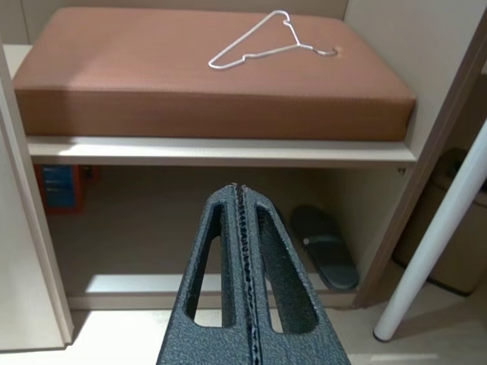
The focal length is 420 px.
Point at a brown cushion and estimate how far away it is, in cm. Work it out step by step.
Pixel: (114, 78)
Opposite edges: (18, 70), (397, 77)
Span in pixels = √((397 - 18)² + (77 - 70)²) = 379 px
True span ≈ 68.2 cm
Depth = focal length · true span / span in pixels = 420 · 68.2 / 379 = 75.6 cm
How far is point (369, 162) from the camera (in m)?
0.747
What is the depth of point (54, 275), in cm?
78.6
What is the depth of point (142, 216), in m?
1.141
